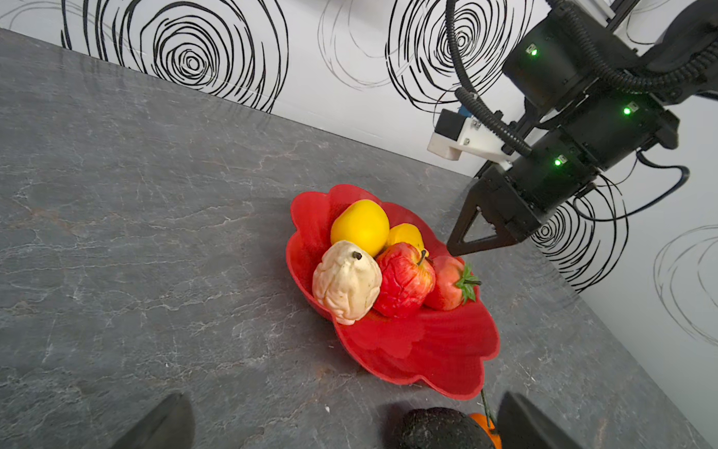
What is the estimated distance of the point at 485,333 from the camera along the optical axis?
15.19 inches

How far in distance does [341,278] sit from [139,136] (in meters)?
0.290

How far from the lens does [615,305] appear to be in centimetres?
72.2

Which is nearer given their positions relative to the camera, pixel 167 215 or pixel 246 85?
pixel 167 215

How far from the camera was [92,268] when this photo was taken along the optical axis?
0.259 m

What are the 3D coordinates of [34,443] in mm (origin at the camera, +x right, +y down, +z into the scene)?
(-175, 109, 183)

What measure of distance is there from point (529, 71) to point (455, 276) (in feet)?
0.674

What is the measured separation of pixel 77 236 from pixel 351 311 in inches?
9.17

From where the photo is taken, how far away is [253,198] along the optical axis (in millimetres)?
414

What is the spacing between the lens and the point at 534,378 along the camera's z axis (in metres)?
0.450

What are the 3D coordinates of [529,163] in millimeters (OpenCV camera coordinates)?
(156, -53, 323)

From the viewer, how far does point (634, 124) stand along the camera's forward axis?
27.7cm

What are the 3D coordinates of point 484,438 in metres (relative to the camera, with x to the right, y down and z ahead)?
(0.094, 0.151, 0.270)

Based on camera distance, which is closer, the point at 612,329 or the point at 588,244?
the point at 612,329

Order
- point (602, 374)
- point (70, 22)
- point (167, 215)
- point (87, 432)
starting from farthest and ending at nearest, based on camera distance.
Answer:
point (602, 374)
point (70, 22)
point (167, 215)
point (87, 432)

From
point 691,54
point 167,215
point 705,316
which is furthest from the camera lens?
point 705,316

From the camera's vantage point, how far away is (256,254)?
0.355 metres

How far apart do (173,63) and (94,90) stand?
15.8 centimetres

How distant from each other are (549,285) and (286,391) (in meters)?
0.581

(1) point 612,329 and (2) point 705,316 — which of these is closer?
(2) point 705,316

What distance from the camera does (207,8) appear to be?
1.656ft

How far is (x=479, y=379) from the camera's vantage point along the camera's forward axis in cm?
31.6

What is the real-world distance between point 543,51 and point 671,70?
8.6 centimetres
